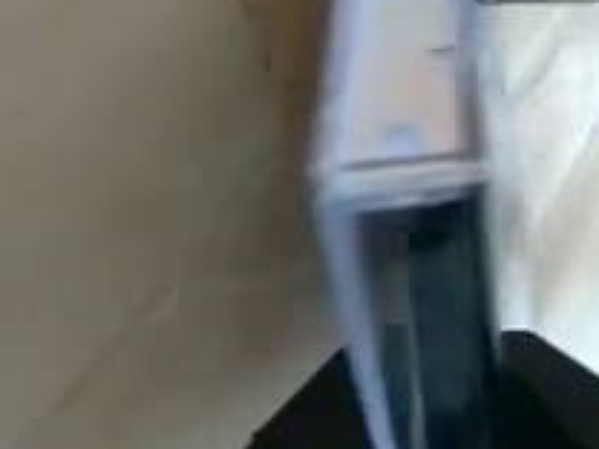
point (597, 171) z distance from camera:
12 in
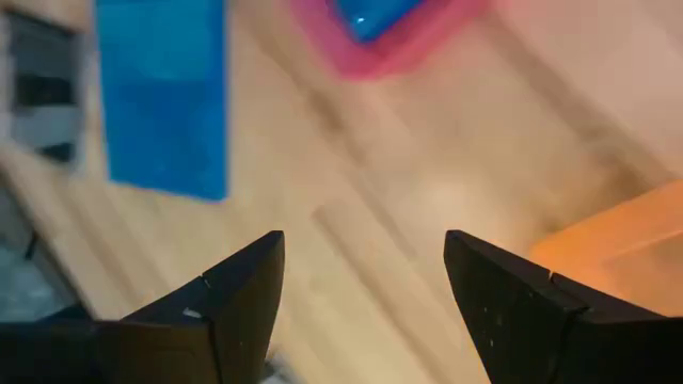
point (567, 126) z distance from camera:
7 in
